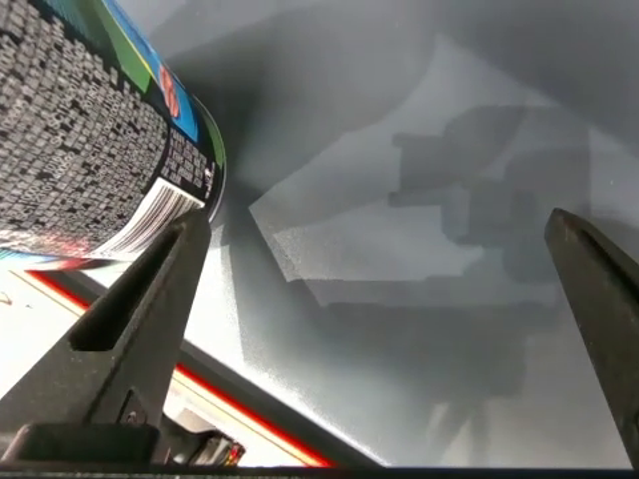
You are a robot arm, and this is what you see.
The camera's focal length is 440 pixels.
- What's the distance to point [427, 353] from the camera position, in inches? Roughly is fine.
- 6 in
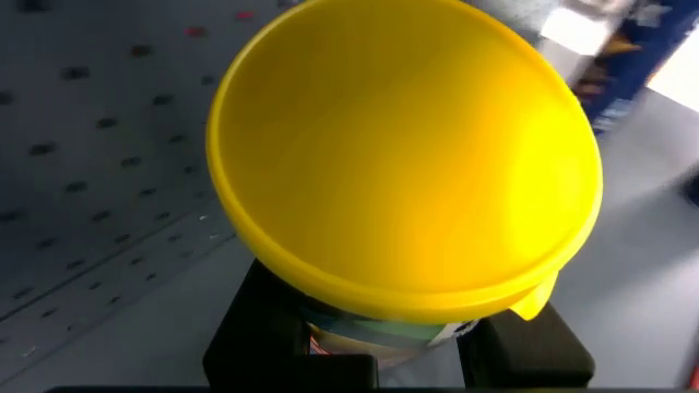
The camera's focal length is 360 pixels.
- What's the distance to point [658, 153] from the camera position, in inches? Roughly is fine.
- 15 in
